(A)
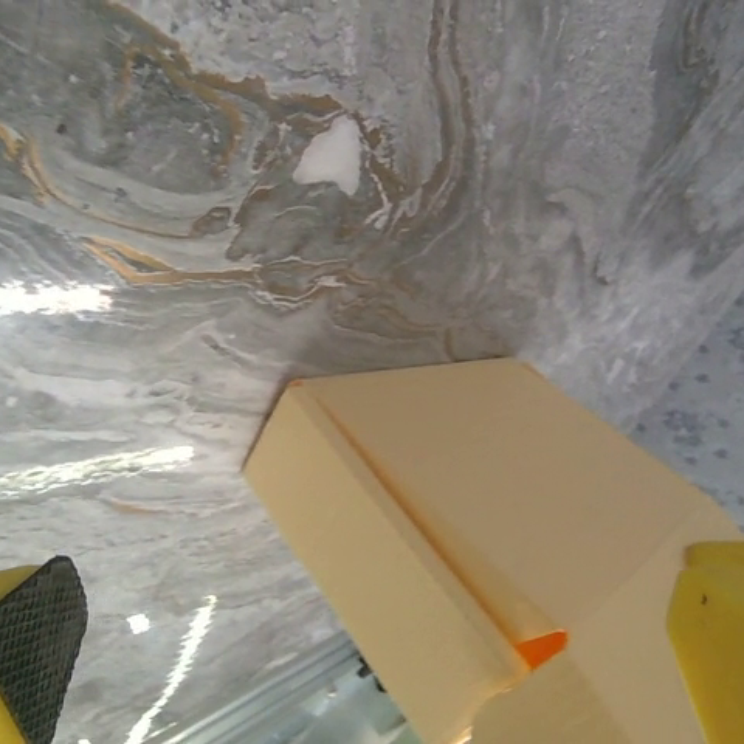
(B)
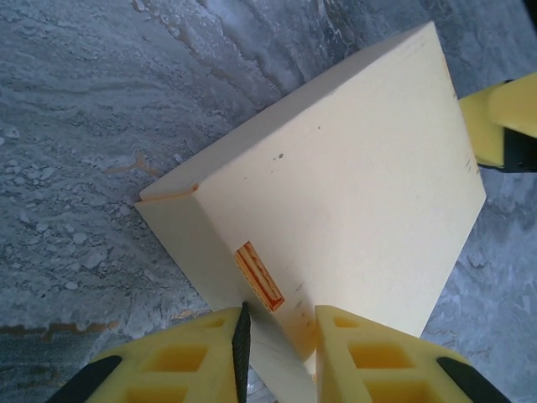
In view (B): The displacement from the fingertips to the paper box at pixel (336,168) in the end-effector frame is 2 cm right, 4 cm up and 3 cm forward.
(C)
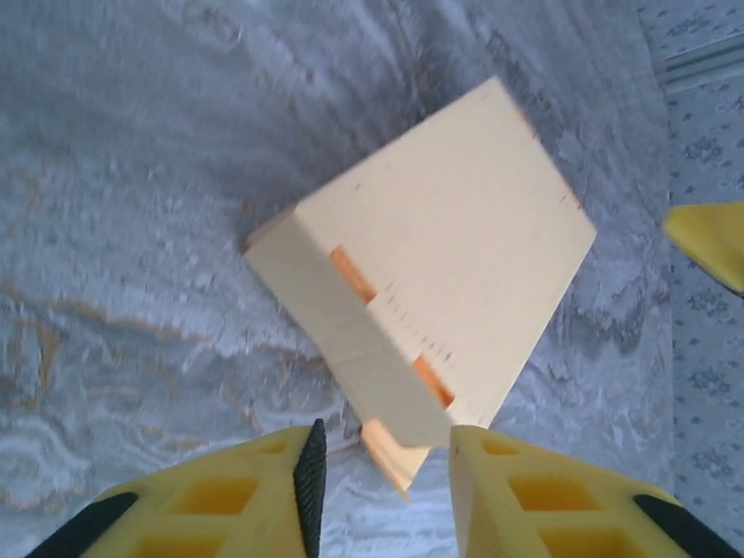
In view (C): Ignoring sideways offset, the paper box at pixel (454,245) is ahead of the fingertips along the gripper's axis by 9 cm.
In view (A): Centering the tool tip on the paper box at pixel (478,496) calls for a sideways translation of 3 cm right.
